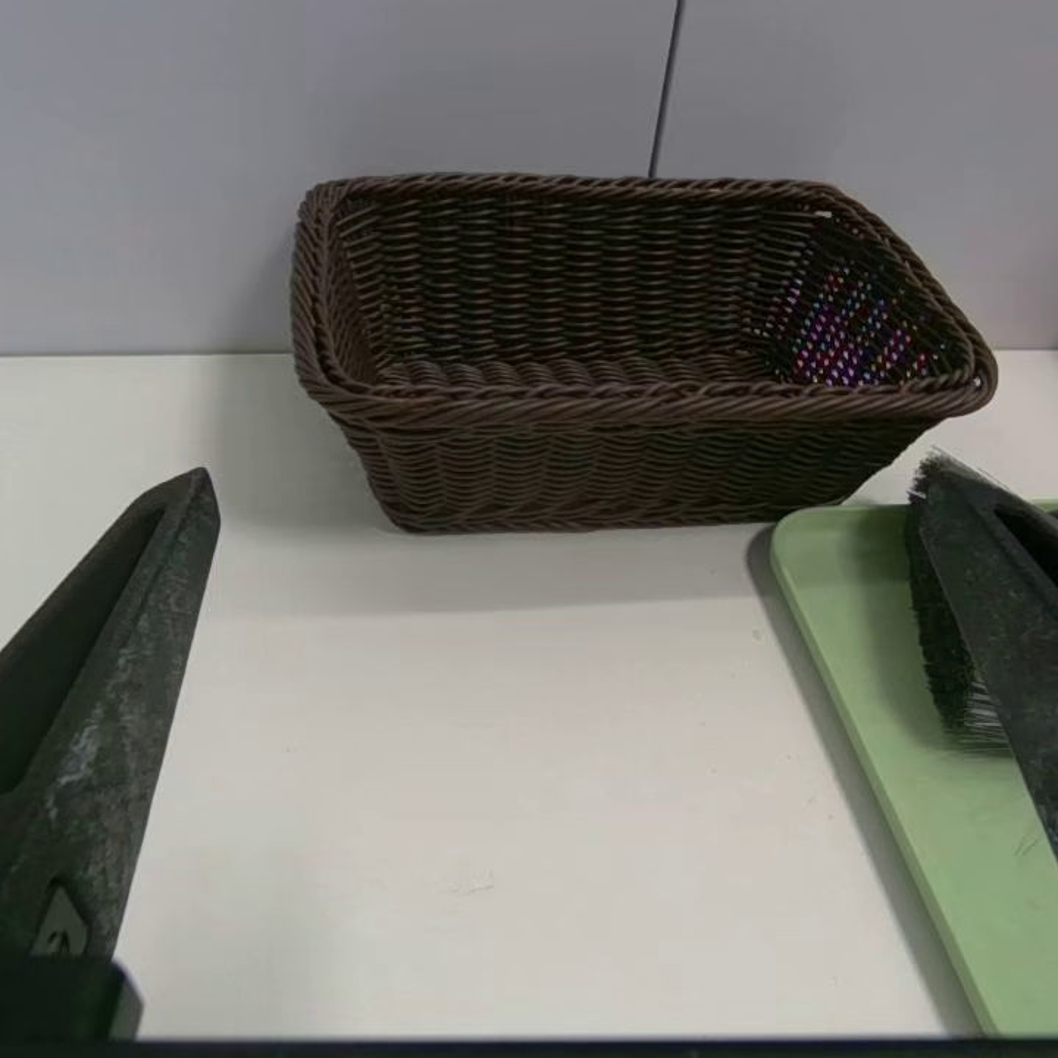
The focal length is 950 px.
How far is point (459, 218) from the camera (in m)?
0.496
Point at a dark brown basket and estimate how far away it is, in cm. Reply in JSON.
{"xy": [639, 354], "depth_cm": 55.5}
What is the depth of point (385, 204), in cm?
48.7
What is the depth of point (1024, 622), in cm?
9.6
